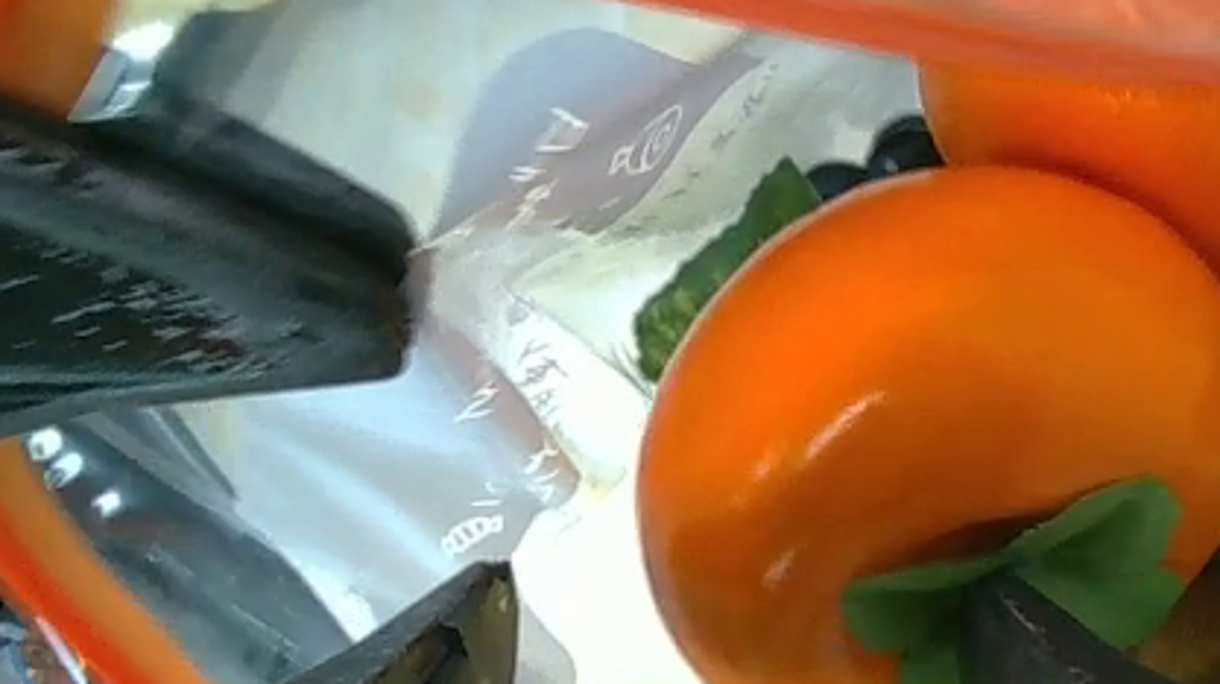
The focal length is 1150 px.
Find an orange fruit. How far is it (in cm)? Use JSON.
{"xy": [961, 352], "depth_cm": 12.7}
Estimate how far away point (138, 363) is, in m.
0.099
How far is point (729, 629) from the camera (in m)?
0.140
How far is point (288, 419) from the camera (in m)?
0.418
